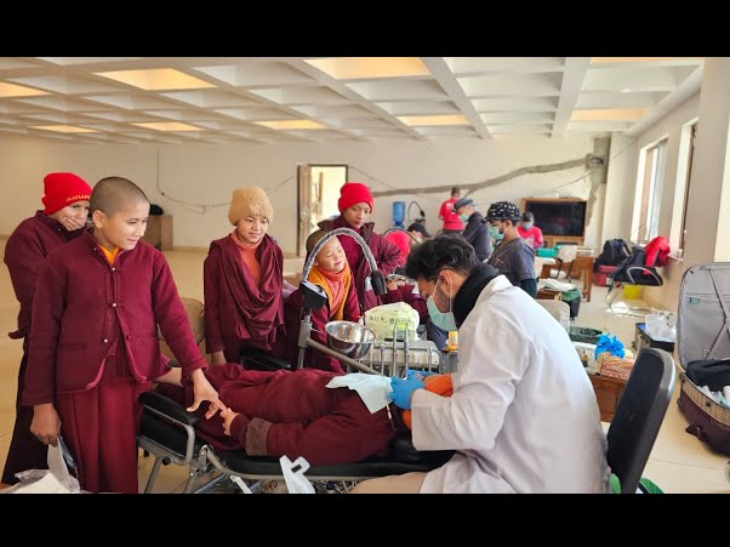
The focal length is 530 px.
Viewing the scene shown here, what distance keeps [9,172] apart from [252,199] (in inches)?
561

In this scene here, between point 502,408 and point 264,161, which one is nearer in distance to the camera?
point 502,408

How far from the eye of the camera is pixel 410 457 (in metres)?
1.58

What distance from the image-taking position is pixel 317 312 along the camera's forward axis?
2649mm

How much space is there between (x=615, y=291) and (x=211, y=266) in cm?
620

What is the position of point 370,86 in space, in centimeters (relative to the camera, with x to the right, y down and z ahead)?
(7, -242, 681)

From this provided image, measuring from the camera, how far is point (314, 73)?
18.3 ft

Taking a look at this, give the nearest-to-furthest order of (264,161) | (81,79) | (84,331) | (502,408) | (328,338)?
1. (502,408)
2. (84,331)
3. (328,338)
4. (81,79)
5. (264,161)

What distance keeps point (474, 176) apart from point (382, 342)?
30.3 feet

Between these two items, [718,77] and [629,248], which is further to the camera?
[629,248]

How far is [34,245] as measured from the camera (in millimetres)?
2131

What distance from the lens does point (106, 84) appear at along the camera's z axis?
635 centimetres

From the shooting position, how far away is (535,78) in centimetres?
627

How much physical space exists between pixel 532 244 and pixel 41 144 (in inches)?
486

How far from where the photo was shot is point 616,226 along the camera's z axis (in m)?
10.4

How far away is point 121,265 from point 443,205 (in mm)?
8819

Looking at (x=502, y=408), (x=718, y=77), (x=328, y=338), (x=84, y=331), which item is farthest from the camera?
(x=718, y=77)

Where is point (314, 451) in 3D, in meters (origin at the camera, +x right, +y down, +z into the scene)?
(-0.15, 0.54, 1.57)

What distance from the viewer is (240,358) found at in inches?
99.1

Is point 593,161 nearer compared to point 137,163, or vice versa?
point 593,161

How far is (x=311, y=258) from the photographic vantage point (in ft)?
7.08

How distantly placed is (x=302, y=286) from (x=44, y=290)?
0.86m

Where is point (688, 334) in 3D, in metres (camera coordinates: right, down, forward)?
(2.08, 0.39, 3.40)
